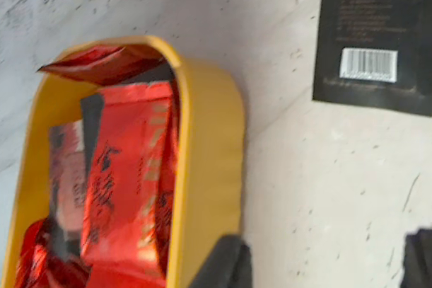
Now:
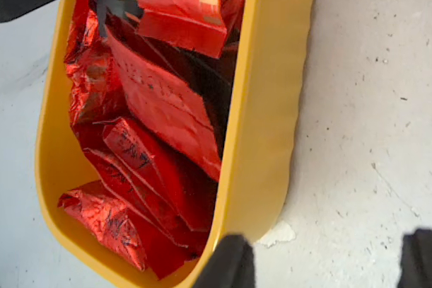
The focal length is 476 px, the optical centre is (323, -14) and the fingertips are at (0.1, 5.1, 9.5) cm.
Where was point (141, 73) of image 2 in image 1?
out of view
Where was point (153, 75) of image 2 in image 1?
out of view
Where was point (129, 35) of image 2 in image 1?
[74, 284]
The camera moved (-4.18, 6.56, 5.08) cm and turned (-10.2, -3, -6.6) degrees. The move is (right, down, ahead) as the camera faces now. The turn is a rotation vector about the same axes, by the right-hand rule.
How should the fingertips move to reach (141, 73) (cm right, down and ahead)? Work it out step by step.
In image 1: out of view, so can't triangulate
Depth by eye: about 24.0 cm
Right of the camera: about -9.2 cm
Down from the camera: about 4.1 cm
From the fingertips = (right, down, depth) - fingertips = (-9.2, 4.1, 24.0) - (0.1, 5.1, 9.5) = (-9.3, -1.0, 14.5) cm
Is that point where the fingertips would close? no
